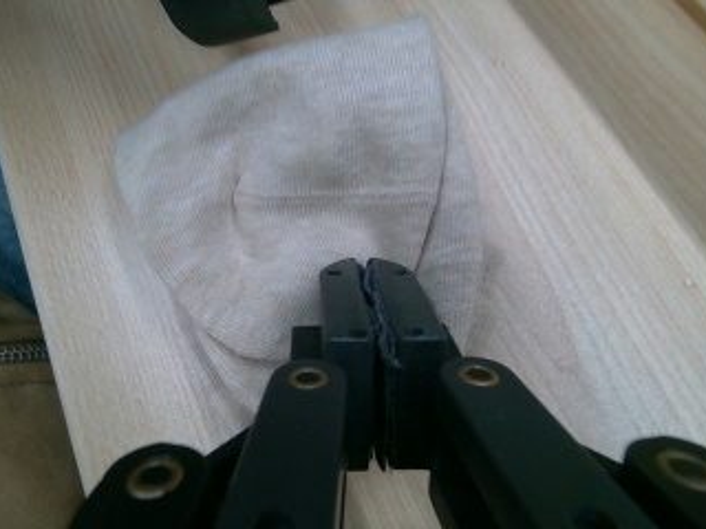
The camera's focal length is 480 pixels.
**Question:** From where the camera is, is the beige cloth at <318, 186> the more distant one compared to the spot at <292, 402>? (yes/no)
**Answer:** yes

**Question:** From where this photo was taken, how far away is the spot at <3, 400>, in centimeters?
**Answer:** 14.6 cm

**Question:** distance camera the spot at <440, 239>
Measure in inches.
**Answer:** 4.0 in

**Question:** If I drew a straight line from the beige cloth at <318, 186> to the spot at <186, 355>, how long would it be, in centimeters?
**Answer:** 5.9 cm

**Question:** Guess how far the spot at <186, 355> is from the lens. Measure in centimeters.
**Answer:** 12.4 cm

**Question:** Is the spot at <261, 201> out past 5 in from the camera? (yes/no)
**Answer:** no

